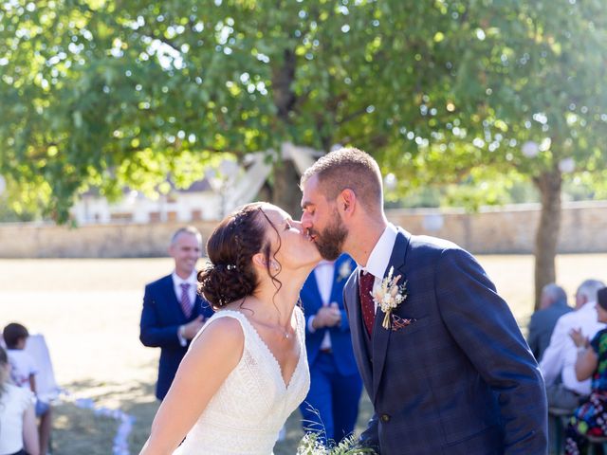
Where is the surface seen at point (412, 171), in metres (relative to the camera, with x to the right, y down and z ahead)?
(2.06, -1.07, 16.41)

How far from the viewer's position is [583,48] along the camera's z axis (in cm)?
967

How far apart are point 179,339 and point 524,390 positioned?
377cm

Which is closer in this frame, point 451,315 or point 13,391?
point 451,315

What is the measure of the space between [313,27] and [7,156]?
12.8 ft

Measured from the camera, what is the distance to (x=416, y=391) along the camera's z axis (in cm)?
294

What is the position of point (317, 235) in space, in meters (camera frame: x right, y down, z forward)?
(0.05, 0.03, 3.08)

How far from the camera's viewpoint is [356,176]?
307 centimetres

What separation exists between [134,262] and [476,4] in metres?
33.2

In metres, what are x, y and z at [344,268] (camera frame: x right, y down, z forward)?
(0.30, 0.30, 6.39)

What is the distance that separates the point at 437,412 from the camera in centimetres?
290

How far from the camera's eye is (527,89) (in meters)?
9.69

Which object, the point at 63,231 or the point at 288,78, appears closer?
the point at 288,78

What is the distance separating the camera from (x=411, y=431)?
2.95m

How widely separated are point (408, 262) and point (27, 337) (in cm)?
545

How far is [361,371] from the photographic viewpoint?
3.14 m

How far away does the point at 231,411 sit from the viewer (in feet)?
9.77

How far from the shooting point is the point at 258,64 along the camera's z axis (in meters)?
9.05

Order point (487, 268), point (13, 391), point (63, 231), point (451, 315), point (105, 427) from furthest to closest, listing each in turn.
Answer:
1. point (63, 231)
2. point (487, 268)
3. point (105, 427)
4. point (13, 391)
5. point (451, 315)

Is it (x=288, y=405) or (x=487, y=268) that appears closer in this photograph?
(x=288, y=405)

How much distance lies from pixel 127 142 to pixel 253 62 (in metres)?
1.63

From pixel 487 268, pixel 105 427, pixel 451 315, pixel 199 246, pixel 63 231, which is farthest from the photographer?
pixel 63 231

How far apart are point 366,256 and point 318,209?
24 centimetres
